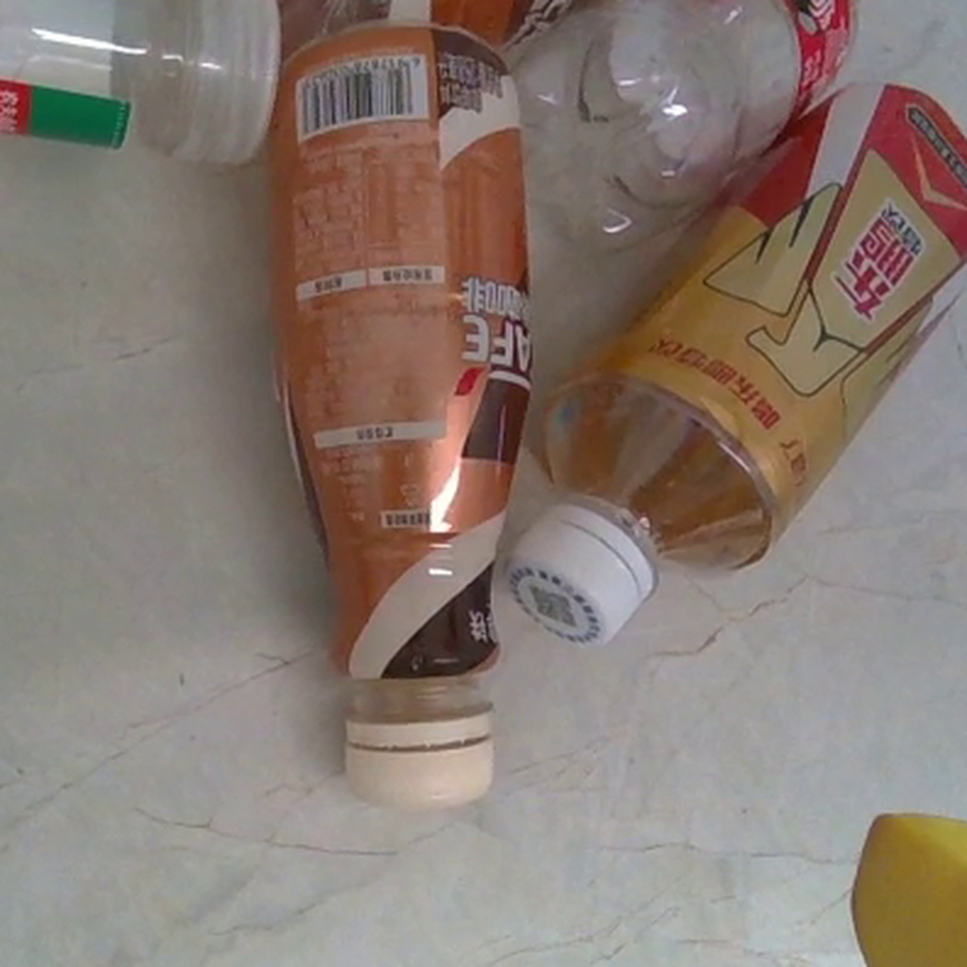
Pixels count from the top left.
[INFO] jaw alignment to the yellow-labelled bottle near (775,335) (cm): 9 right, then 1 up
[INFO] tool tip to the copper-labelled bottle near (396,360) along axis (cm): 12
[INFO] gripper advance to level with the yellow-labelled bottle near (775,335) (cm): 15
